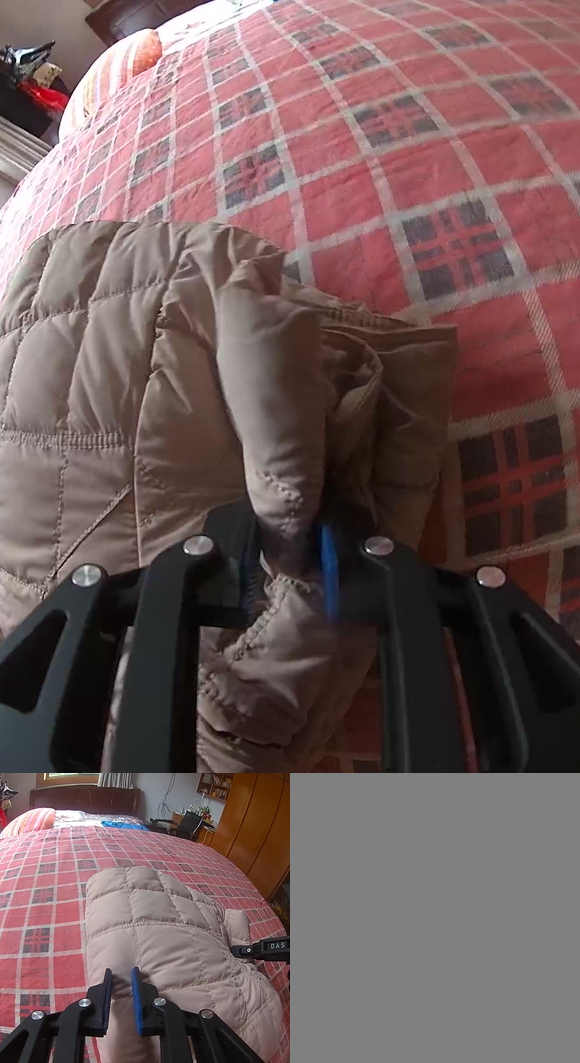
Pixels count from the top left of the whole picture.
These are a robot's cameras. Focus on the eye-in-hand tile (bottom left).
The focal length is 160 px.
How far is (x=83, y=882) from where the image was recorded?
0.279 m

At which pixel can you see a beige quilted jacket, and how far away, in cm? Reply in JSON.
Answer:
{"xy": [160, 925], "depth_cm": 14.1}

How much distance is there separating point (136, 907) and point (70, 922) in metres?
0.122

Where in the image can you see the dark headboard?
(83, 800)

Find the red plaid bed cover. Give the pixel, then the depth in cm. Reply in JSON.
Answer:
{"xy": [8, 912], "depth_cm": 18.9}

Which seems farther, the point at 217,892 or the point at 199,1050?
the point at 217,892

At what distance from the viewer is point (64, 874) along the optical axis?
28.5cm

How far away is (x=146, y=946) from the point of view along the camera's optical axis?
0.123m

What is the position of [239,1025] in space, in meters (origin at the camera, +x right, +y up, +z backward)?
(0.097, -0.098, -0.103)

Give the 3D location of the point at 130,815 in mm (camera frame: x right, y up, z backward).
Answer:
(-159, 1658, -2118)

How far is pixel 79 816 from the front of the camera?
5.393 ft

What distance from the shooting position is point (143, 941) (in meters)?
0.125

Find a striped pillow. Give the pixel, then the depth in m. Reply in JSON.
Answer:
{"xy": [31, 819], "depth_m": 0.861}

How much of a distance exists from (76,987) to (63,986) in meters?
0.016

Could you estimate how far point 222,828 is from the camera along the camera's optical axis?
1.507 m

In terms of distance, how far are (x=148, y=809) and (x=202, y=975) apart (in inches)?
110.75

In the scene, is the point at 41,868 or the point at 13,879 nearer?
the point at 13,879

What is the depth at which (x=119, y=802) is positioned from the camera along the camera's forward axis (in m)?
1.925

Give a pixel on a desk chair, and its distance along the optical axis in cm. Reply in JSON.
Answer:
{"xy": [191, 821], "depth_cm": 186.6}

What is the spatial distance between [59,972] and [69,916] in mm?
91

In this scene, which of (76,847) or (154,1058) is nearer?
(154,1058)

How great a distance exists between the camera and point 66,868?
300 millimetres

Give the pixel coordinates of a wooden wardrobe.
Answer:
[262, 823]
